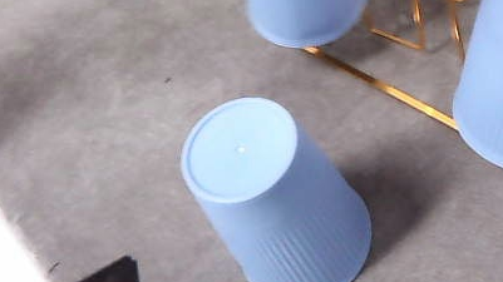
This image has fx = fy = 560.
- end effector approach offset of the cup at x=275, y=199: 0.115 m
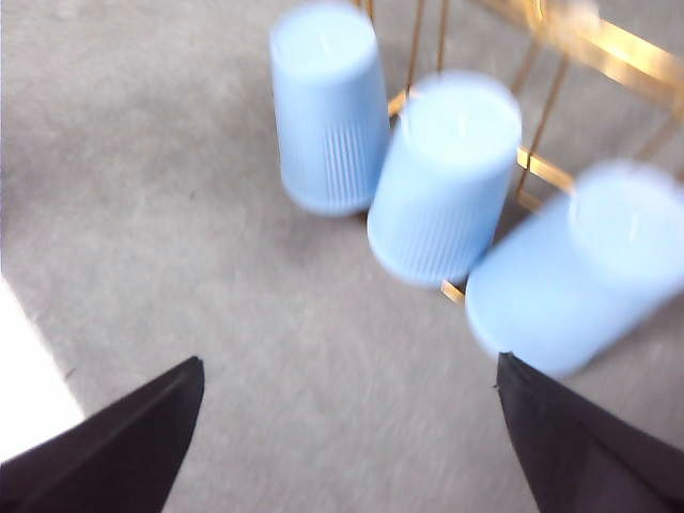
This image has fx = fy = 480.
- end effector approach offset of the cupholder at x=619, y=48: 0.116 m
